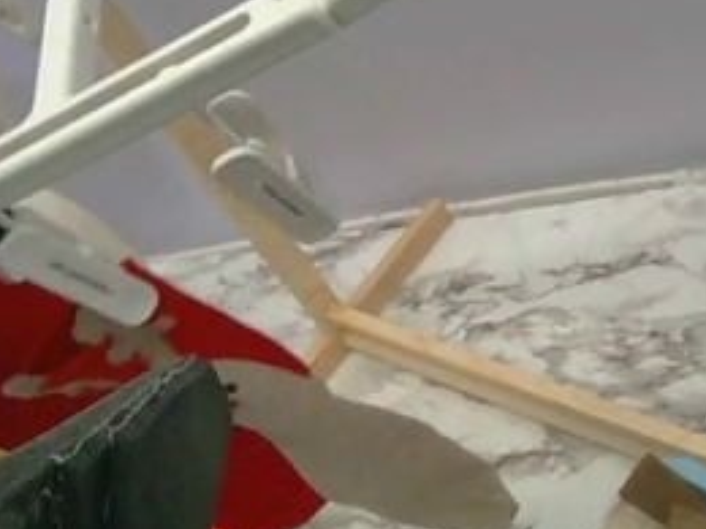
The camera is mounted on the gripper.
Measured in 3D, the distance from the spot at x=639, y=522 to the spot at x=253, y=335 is 239 mm.
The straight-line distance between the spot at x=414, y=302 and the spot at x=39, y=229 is 524 mm.
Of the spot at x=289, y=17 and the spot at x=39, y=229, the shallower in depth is the spot at x=289, y=17.
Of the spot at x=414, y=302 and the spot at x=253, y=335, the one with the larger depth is the spot at x=414, y=302.
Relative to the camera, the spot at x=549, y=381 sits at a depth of 670 mm.
